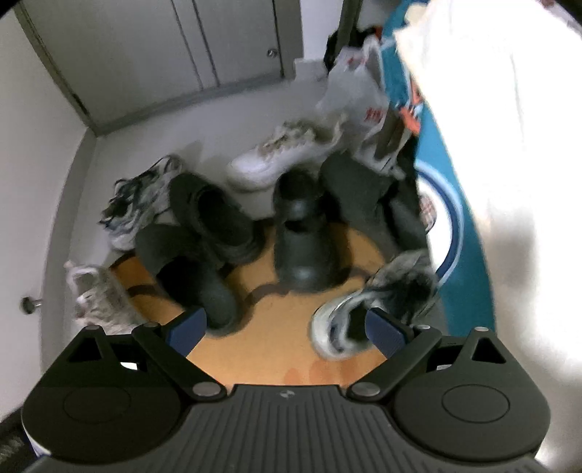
Q1. Find the distance between point (483,113) and the camera. Measure in mm. Digits only.
A1. 171

Q2. Which is farther away in this picture, point (111,79) or point (394,120)?
A2. point (111,79)

Q3. Is there a black clog in view? Return a boolean.
A3. true

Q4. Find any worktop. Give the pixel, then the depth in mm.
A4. no worktop in view

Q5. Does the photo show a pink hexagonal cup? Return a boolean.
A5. false

